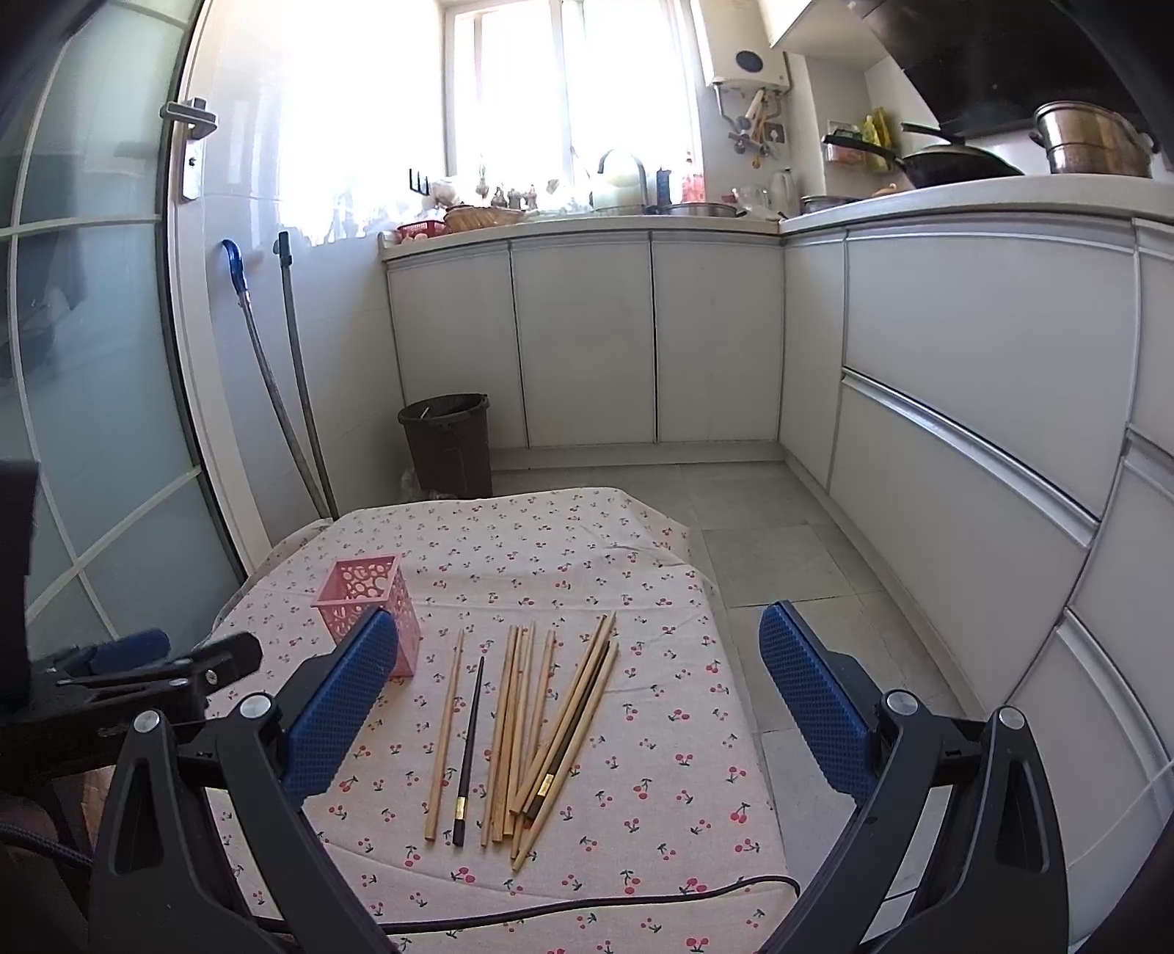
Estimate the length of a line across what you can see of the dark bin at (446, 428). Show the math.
Actual span ≈ 21.8 cm
Edge pixels: (410, 448), (488, 445)
Apparent span = √((488 - 410)² + (448 - 445)²) = 78 px
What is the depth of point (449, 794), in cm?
27.8
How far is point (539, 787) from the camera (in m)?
0.281
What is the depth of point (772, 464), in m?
1.412
